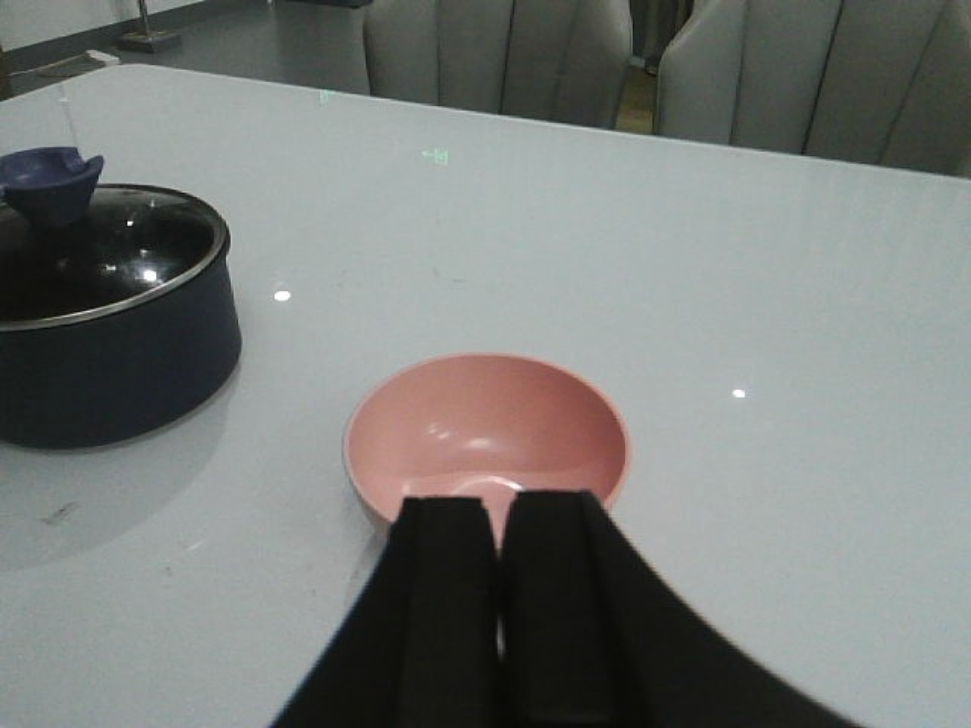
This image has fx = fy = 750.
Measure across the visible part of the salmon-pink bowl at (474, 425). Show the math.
Physical span ≈ 13.3 cm
Edges: (345, 448), (628, 448)
Apparent span = 628 - 345 = 283 px
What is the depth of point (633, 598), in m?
0.08
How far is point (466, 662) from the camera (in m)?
0.08
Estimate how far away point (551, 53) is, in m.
1.13
